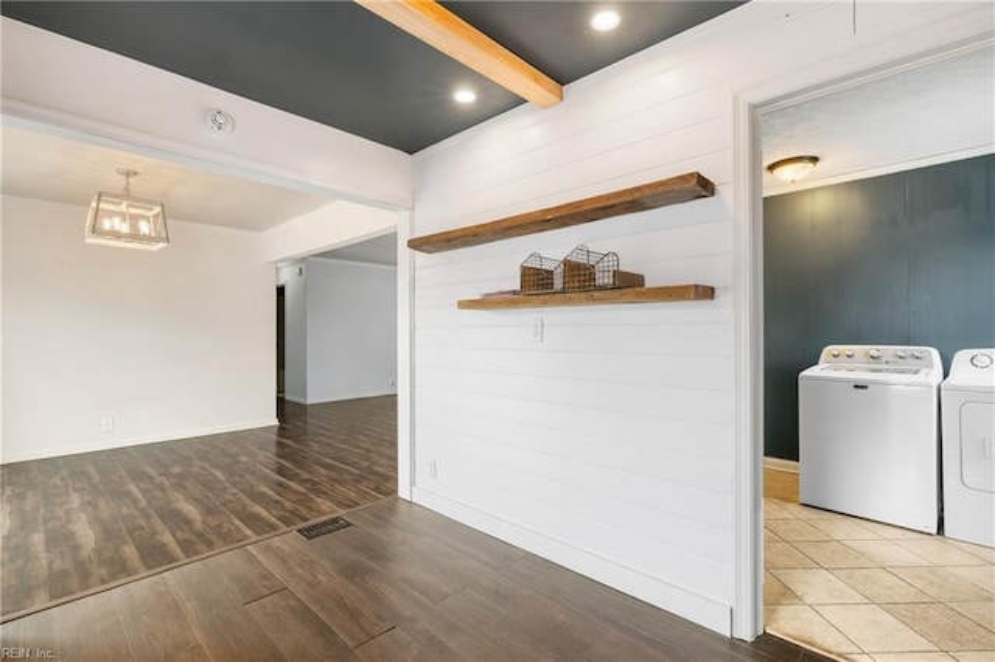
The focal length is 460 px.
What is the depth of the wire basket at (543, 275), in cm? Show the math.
Endpoints: (519, 273), (561, 273)
Physical size: about 23.2 cm
Apparent size = 561 - 519 = 42 px
Depth = focal length * physical size / apparent size = 460 * 23.2 / 42 = 254.1 cm
